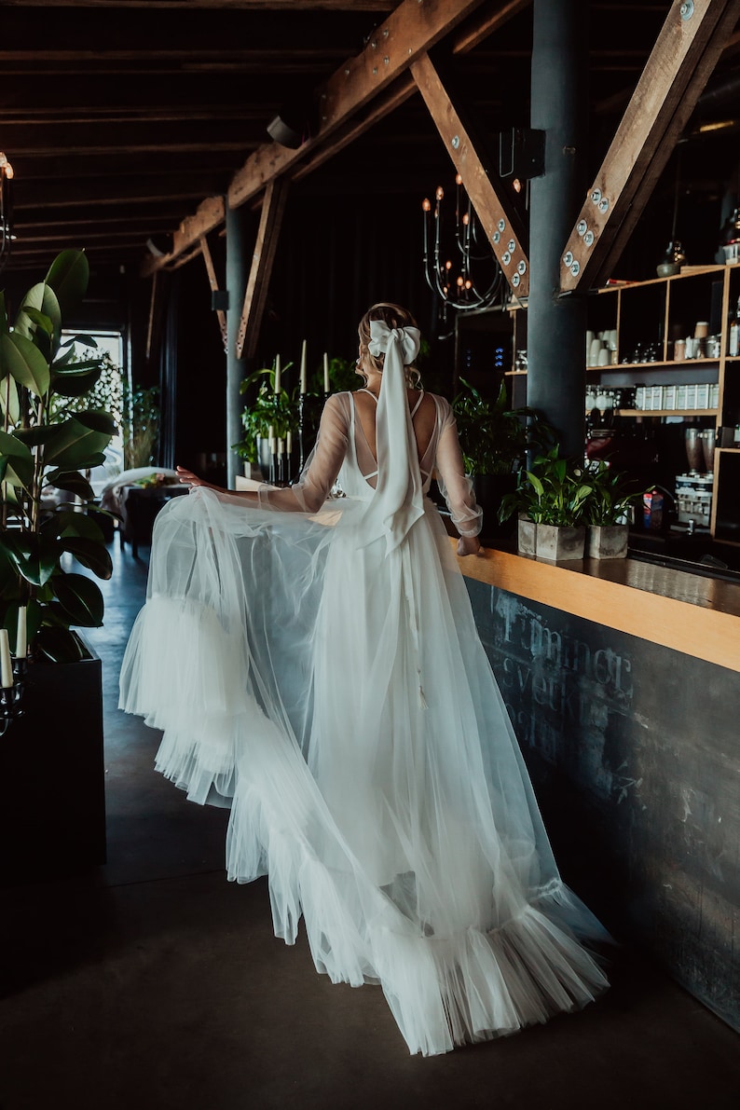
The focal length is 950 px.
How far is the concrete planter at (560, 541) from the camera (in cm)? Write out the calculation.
Edges: (535, 543), (585, 543)
Physical span ≈ 15.0 cm
Span in the image = 585 - 535 = 50 px
Depth = focal length * physical span / span in the image = 950 * 15.0 / 50 = 285.0 cm
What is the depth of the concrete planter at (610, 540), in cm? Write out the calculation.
Edges: (586, 542), (628, 542)
Physical span ≈ 12.7 cm
Span in the image = 628 - 586 = 42 px
Depth = focal length * physical span / span in the image = 950 * 12.7 / 42 = 287.3 cm
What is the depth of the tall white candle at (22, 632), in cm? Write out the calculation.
Edges: (21, 605), (21, 658)
Physical span ≈ 13.0 cm
Span in the image = 658 - 605 = 53 px
Depth = focal length * physical span / span in the image = 950 * 13.0 / 53 = 233.0 cm
